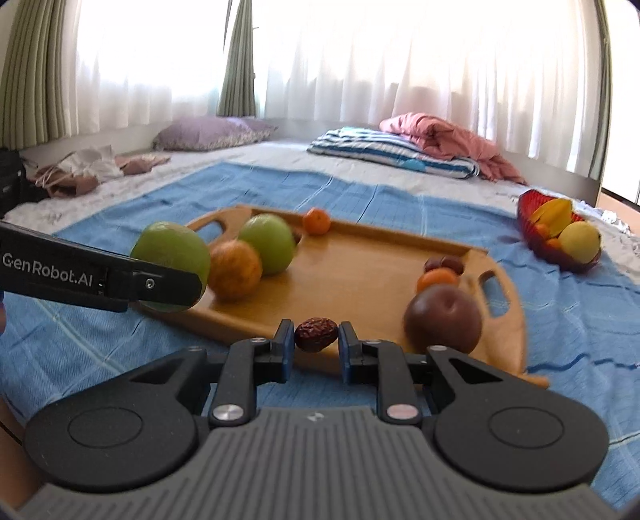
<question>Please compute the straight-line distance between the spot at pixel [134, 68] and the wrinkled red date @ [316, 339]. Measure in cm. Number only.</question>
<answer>142.8</answer>
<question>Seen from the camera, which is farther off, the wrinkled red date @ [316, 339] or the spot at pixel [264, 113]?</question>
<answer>spot at pixel [264, 113]</answer>
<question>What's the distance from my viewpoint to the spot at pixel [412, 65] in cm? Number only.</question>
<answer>136.8</answer>
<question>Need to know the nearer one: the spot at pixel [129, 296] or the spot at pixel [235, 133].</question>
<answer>spot at pixel [129, 296]</answer>
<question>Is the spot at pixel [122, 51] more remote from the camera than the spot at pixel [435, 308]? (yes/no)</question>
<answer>yes</answer>
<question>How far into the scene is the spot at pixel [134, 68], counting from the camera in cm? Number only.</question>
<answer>94.2</answer>
